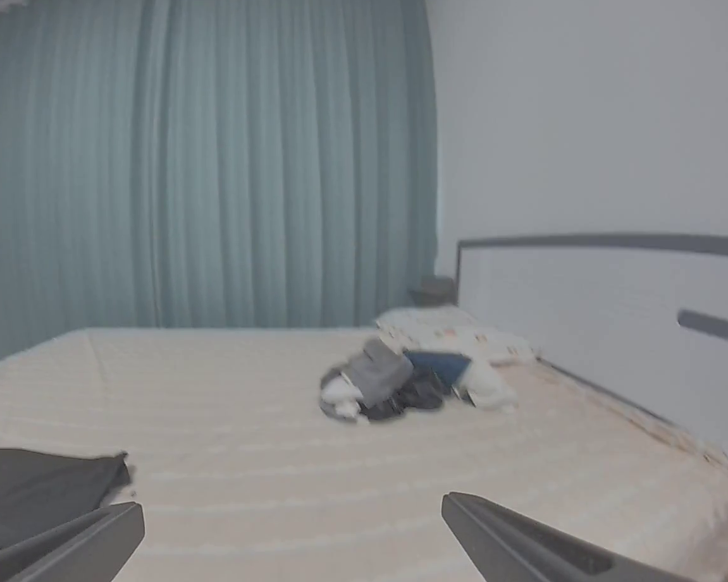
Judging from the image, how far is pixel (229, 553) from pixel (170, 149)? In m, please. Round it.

2.0 metres

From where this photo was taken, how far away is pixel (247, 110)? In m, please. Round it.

1.7 metres

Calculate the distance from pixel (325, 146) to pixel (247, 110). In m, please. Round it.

0.5 metres

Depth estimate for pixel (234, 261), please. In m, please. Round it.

1.8 metres

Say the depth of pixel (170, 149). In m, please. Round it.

1.6 metres

